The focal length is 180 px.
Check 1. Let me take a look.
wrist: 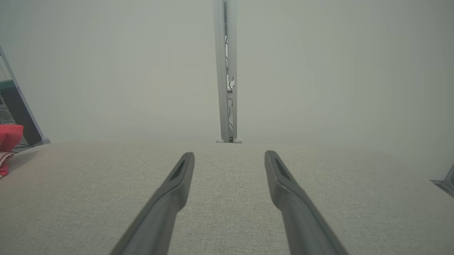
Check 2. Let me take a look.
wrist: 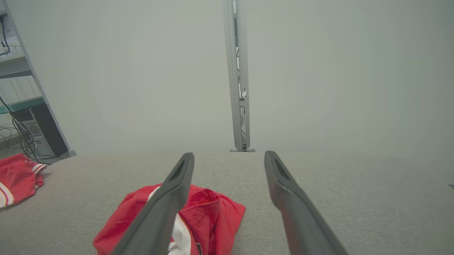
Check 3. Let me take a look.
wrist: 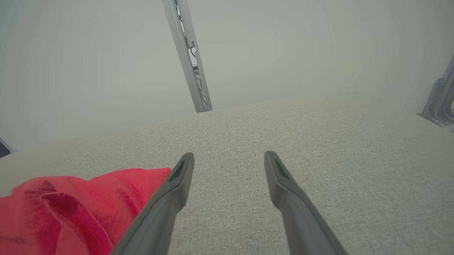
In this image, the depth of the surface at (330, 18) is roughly 0.56 metres.
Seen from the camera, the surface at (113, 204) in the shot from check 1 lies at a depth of 0.27 metres.
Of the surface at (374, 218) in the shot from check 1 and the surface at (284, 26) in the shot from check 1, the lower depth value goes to the surface at (374, 218) in the shot from check 1.
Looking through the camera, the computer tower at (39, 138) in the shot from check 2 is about 1.33 metres away.
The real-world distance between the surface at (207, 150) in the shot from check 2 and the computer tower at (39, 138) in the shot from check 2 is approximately 1.49 metres.
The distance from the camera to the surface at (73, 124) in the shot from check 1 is 0.83 metres.
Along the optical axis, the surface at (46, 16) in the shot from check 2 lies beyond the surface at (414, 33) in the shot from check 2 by 0.18 metres.
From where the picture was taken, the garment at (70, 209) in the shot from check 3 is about 0.12 metres away.
